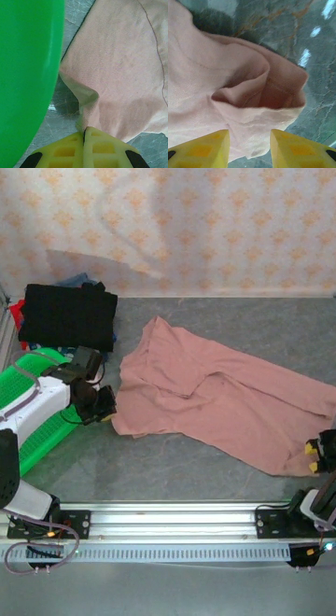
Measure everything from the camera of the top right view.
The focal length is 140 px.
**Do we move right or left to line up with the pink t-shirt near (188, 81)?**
left

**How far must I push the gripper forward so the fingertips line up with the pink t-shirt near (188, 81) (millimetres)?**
approx. 30 millimetres

